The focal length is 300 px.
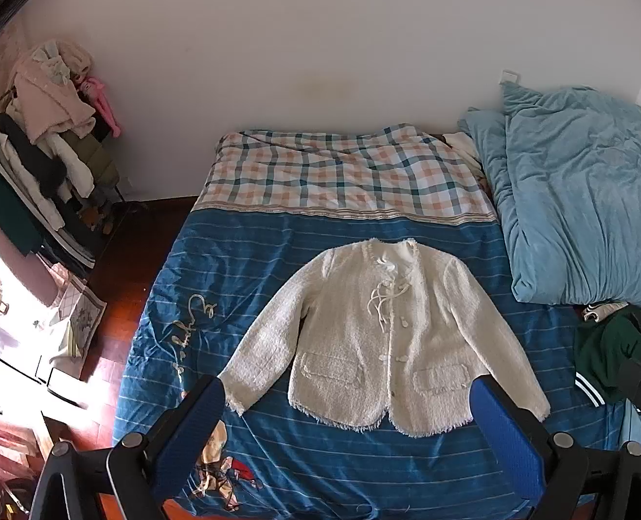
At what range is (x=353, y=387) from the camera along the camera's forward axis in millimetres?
638

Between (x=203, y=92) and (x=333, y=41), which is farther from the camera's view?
(x=203, y=92)

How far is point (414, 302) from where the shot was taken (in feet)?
2.486

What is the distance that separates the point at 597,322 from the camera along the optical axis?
1.935 ft

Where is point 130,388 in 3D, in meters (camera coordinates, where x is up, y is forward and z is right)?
(-0.335, 0.647, -0.538)

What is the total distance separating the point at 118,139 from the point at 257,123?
2.917ft

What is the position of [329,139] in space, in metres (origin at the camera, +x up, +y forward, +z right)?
(0.528, 1.231, 0.032)

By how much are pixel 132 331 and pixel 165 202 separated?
85.1 cm

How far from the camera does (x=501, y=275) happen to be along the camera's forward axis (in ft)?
2.537

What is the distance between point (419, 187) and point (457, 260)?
13.52 inches

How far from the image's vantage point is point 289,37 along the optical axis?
938 mm

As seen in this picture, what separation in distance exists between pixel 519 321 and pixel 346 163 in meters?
0.831

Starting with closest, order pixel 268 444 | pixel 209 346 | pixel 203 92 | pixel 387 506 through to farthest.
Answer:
pixel 387 506
pixel 268 444
pixel 209 346
pixel 203 92

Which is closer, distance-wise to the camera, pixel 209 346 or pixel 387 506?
pixel 387 506

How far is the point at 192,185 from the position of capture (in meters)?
1.610

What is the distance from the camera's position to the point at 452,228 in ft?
2.932

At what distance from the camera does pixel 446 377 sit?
62.3cm

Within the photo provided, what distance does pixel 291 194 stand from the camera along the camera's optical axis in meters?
1.053

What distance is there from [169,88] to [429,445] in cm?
169.2

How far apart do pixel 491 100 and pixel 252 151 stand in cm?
105.8

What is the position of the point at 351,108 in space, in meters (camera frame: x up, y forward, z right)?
(0.663, 1.175, 0.121)

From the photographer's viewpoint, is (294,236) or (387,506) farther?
(294,236)

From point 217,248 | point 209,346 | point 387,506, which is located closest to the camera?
point 387,506
